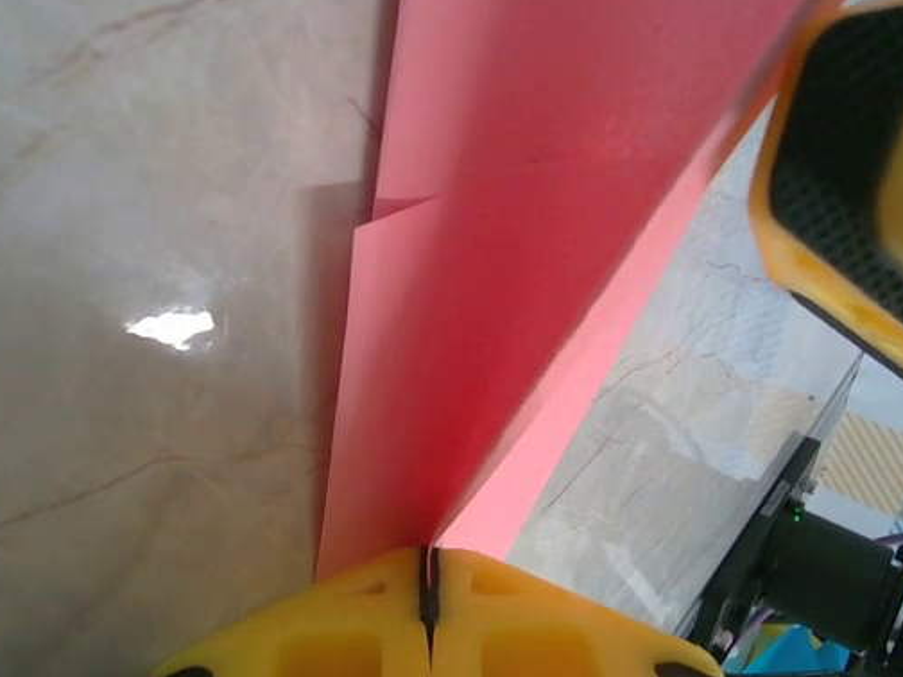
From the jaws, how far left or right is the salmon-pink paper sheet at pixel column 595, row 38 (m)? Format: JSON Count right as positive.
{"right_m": 0.014}
